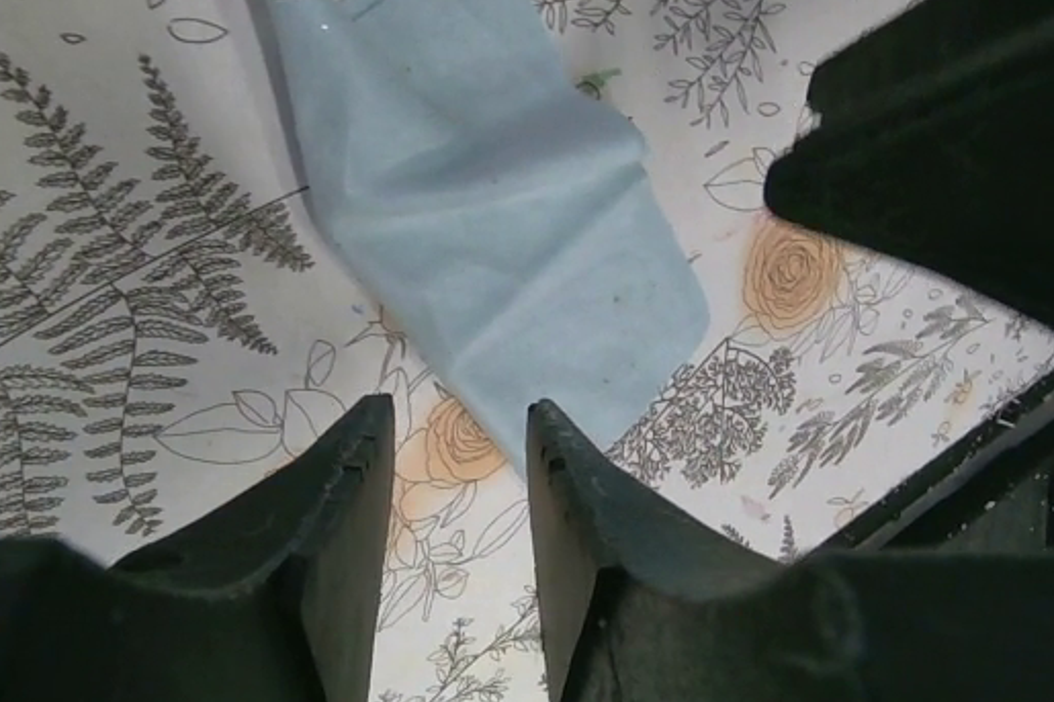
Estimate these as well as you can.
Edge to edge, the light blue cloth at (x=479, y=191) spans 2.6 inches.
